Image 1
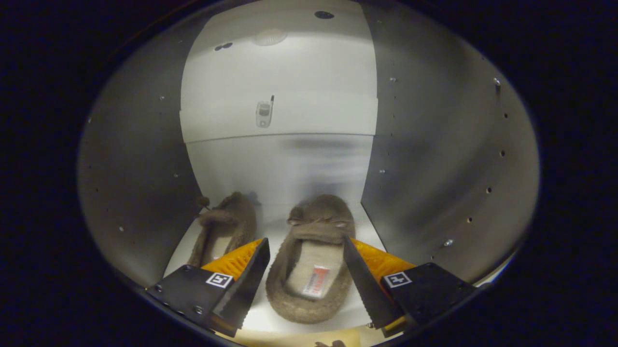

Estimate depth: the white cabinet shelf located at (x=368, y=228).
Approximately 27.2 centimeters.
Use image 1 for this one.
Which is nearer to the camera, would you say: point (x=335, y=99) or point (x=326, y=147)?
Point (x=335, y=99).
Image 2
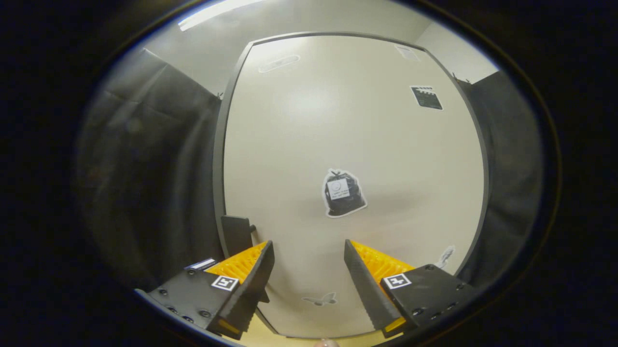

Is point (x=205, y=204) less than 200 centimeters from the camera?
Yes.
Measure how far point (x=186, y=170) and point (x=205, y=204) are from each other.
Approximately 23.3 centimeters.
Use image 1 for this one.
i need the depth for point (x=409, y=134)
Approximately 15.4 centimeters.
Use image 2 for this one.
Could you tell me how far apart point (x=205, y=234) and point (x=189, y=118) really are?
Approximately 69.8 centimeters.
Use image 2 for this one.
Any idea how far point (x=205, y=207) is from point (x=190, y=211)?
Approximately 10.6 centimeters.
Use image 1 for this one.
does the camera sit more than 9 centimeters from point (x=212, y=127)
Yes.
